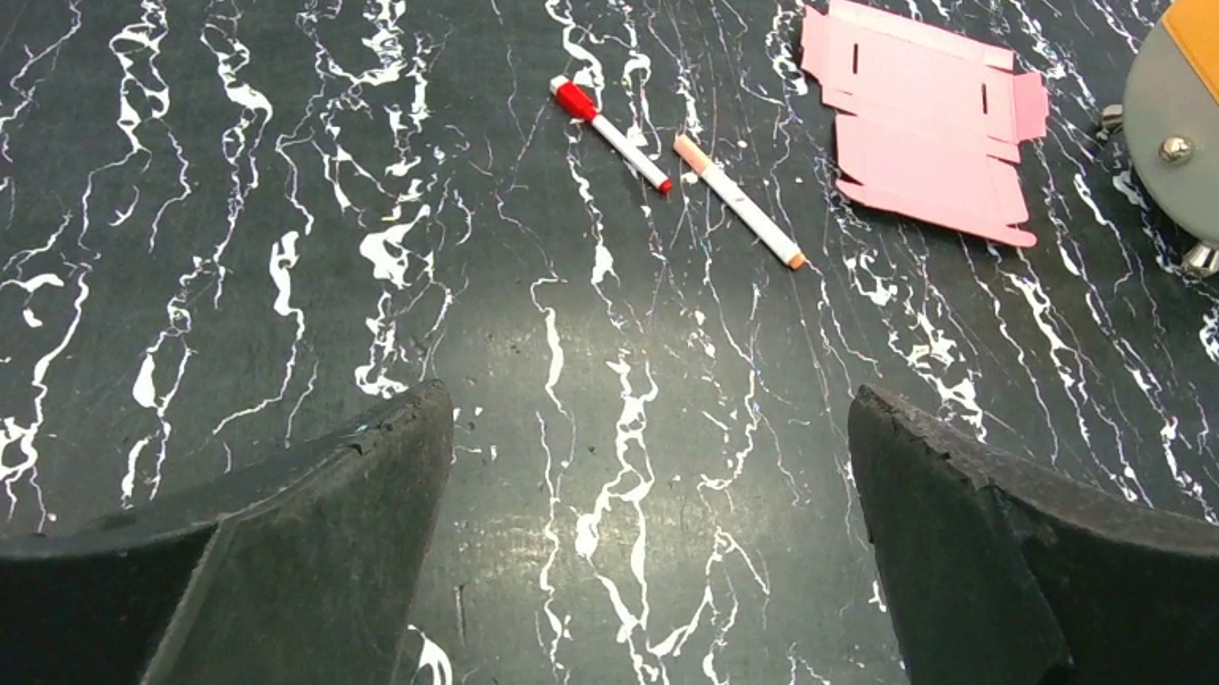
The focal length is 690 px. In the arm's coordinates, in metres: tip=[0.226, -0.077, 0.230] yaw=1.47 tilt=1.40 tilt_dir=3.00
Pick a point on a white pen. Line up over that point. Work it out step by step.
White pen: pixel (758, 221)
Spot straight below the gripper: (540, 563)
Offset right in the picture ≈ 0.124 m
Offset up in the picture ≈ 0.222 m
Picture right, in the arm's axes = (cos(yaw), sin(yaw)) = (cos(1.47), sin(1.47)) = (0.101, 0.995)
Picture up, in the arm's axes = (-sin(yaw), cos(yaw)) = (-0.995, 0.101)
Move = offset right × picture right + offset up × picture up = 0.124 × (0.101, 0.995) + 0.222 × (-0.995, 0.101) = (-0.208, 0.146) m
New position = tip + move = (0.226, -0.077) + (-0.208, 0.146) = (0.018, 0.069) m
Length of the move = √((-0.208)² + 0.146²) = 0.254 m
Lined up already (within 0.02 m)? 0.254 ≥ 0.02, so no
